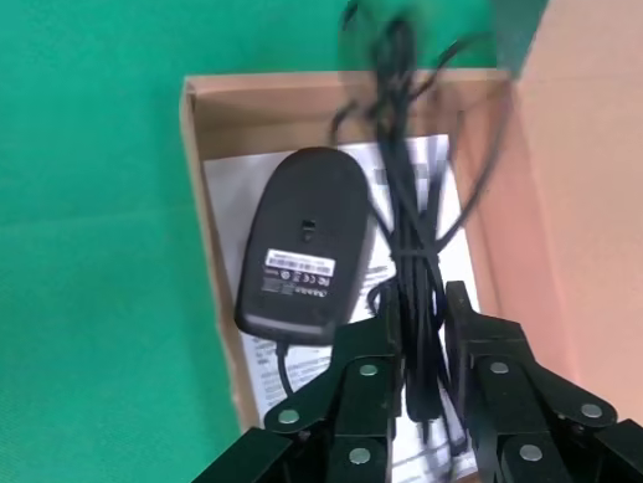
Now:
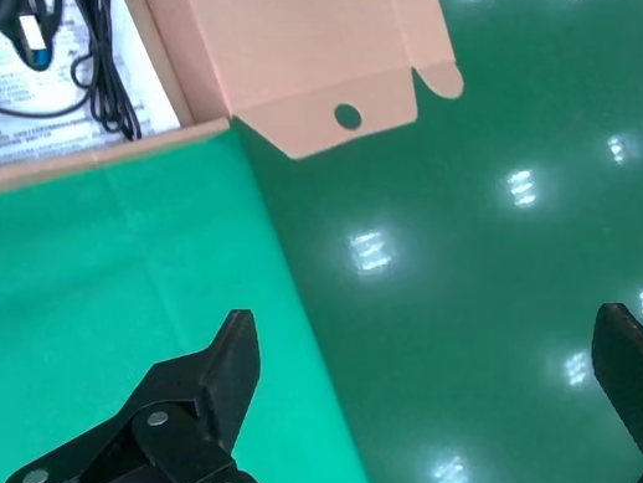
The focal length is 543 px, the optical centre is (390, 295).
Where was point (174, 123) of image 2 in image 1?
hidden
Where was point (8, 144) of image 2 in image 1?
out of view
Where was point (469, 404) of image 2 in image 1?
out of view
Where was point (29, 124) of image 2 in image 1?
hidden
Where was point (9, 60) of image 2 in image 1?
hidden
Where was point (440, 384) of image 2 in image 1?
out of view
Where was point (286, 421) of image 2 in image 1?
out of view
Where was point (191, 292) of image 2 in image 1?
out of view
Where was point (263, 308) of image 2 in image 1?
out of view
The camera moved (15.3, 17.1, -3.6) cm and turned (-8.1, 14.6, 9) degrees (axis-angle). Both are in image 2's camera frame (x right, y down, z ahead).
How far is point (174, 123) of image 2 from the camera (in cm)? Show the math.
Match in image 1: hidden, so can't triangulate
Depth by eye ≈ 40.1 cm
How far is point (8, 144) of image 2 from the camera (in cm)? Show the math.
Match in image 1: out of view, so can't triangulate
Depth by eye ≈ 33.6 cm
